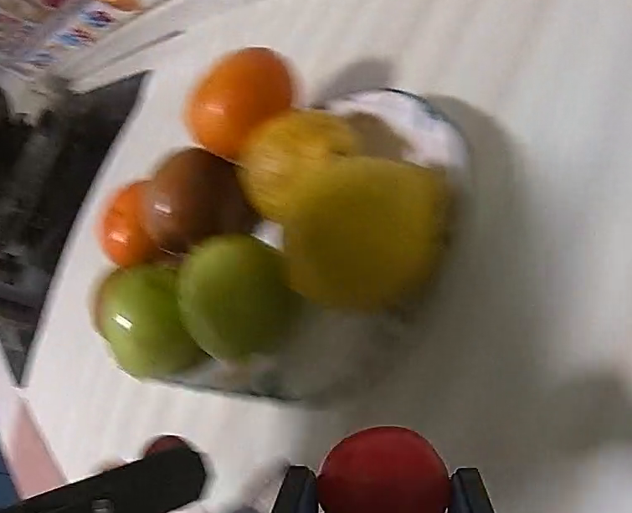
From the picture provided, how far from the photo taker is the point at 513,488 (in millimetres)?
166

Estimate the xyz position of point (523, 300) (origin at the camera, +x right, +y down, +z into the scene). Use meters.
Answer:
(0.082, 0.016, 0.193)

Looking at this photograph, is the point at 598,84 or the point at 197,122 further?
the point at 197,122

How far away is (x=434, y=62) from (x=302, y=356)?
17.9cm

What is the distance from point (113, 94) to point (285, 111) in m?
0.485

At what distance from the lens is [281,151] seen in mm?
231

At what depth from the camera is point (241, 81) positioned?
253 mm

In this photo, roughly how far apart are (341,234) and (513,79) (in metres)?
0.133

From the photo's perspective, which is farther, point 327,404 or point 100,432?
point 100,432

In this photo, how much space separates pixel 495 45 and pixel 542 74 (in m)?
0.038

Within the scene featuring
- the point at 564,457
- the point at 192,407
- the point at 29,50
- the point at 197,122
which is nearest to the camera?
the point at 564,457

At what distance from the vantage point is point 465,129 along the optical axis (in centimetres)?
24.5

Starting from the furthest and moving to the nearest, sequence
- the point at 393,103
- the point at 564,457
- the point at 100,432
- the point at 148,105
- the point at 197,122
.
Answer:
the point at 148,105 → the point at 100,432 → the point at 197,122 → the point at 393,103 → the point at 564,457

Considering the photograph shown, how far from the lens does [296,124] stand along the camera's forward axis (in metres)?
0.234

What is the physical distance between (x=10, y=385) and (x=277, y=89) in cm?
54.1

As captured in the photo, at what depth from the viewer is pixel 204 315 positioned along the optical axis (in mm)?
232

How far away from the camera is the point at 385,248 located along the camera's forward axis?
0.179m

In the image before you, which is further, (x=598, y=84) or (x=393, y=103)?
(x=393, y=103)

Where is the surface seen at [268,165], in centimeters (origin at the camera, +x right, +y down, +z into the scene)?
(-2.2, -4.2, 23.5)

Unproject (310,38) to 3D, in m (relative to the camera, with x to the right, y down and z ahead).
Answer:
(-0.008, -0.167, 0.370)

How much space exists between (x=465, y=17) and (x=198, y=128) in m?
0.164

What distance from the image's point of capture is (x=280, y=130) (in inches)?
9.26

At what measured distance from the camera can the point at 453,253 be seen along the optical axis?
0.729ft
